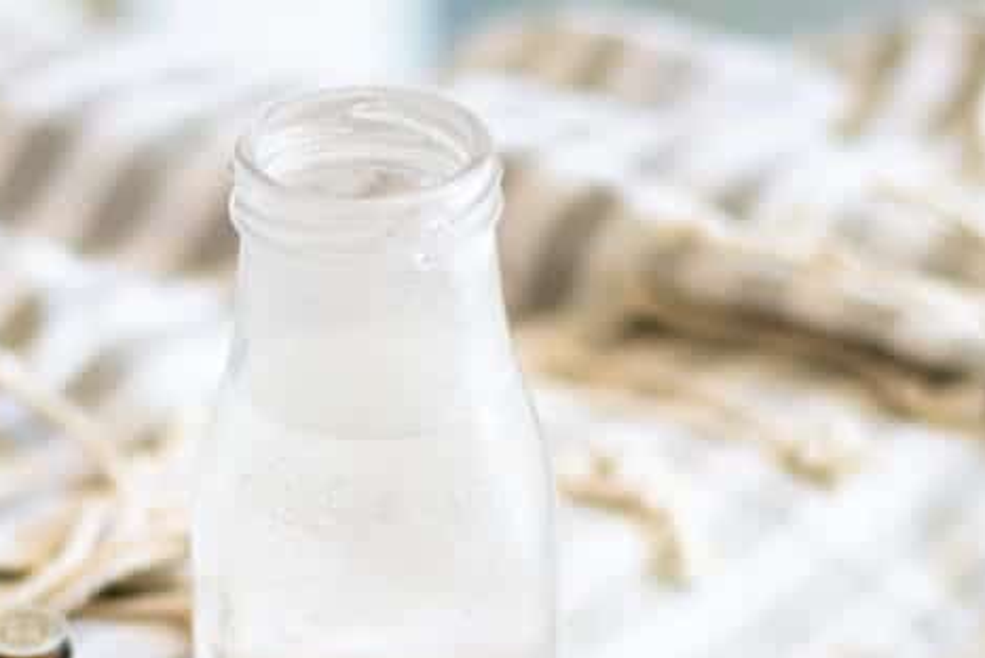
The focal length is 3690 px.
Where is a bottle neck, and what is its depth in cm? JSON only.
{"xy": [375, 295], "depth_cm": 62.0}
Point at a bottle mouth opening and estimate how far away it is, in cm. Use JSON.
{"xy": [364, 168], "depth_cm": 63.6}
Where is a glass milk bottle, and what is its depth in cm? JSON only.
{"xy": [373, 553], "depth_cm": 64.2}
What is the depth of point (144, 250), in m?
0.873
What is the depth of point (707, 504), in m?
0.774
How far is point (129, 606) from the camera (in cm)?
73.0
